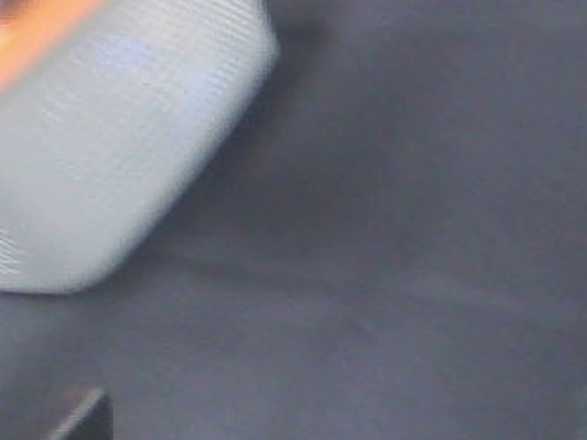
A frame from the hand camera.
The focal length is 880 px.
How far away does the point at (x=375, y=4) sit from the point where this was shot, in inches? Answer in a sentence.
Seen from the camera, the point at (x=375, y=4) lies at a depth of 24.4 in.

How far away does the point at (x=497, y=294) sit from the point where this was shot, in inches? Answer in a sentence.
Seen from the camera, the point at (x=497, y=294) lies at a depth of 15.8 in.

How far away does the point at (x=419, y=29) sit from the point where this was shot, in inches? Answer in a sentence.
Seen from the camera, the point at (x=419, y=29) lies at a depth of 22.7 in.

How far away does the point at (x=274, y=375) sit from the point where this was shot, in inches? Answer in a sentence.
Seen from the camera, the point at (x=274, y=375) lies at a depth of 16.3 in.

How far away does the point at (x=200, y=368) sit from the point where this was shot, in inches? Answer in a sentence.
Seen from the camera, the point at (x=200, y=368) lies at a depth of 17.0 in.

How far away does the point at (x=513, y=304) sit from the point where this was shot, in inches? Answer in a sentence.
Seen from the camera, the point at (x=513, y=304) lies at a depth of 15.5 in.

